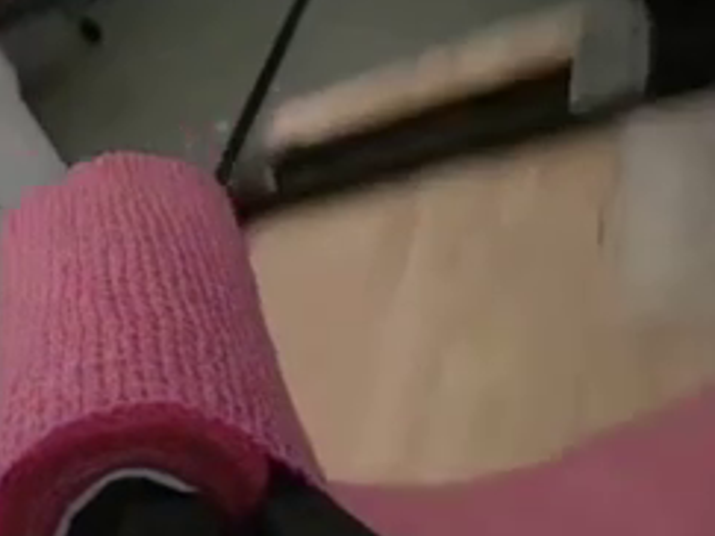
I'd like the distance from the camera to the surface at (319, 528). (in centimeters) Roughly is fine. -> approximately 9 centimeters
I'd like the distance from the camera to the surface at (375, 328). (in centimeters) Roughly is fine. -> approximately 66 centimeters
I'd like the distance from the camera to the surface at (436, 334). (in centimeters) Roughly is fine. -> approximately 63 centimeters
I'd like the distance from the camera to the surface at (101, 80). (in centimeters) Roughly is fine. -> approximately 372 centimeters
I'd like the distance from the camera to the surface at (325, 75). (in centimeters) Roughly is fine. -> approximately 284 centimeters
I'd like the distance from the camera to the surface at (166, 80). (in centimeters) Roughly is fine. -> approximately 339 centimeters
